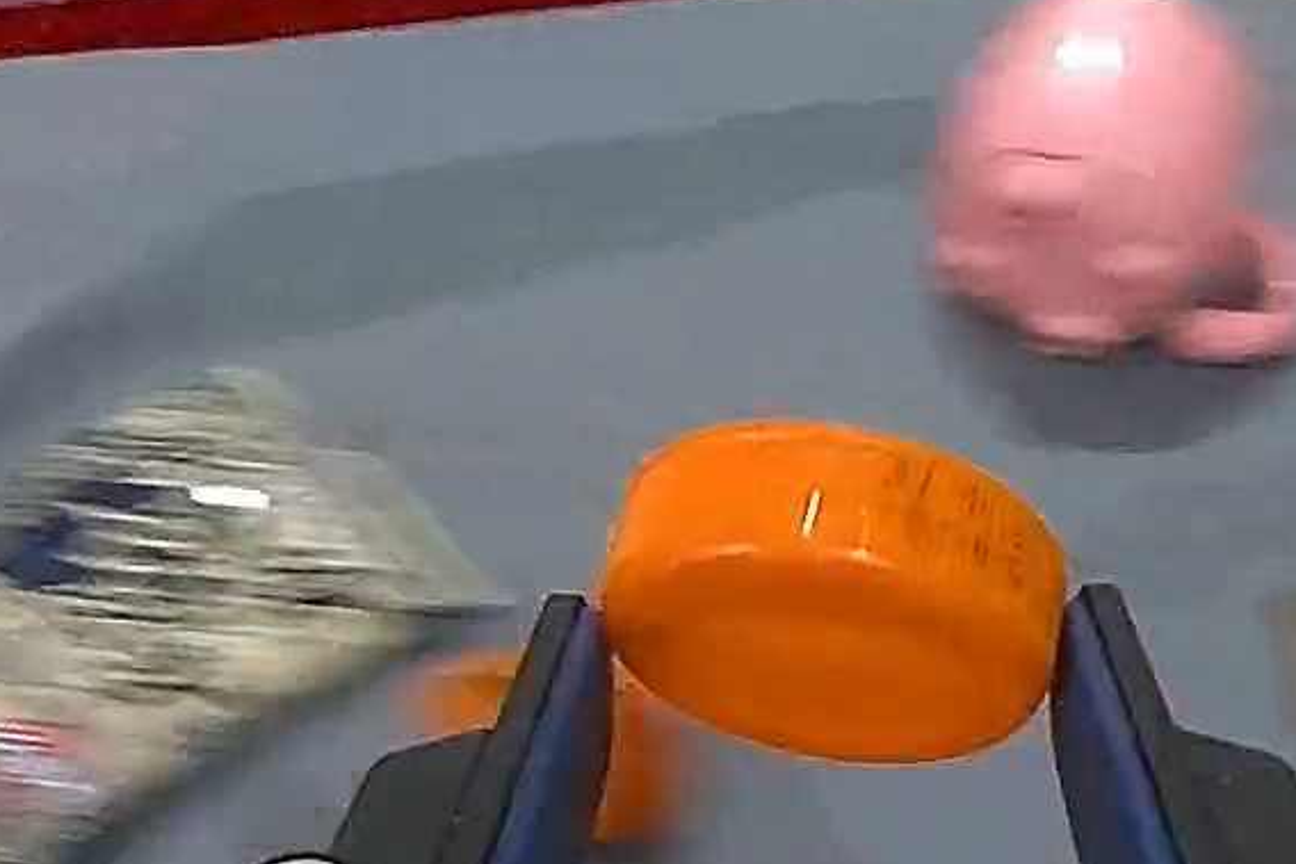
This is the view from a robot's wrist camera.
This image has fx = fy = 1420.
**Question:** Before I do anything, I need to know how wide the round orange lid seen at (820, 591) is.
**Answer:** About 36 mm

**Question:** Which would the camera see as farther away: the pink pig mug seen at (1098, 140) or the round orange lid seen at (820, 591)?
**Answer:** The pink pig mug

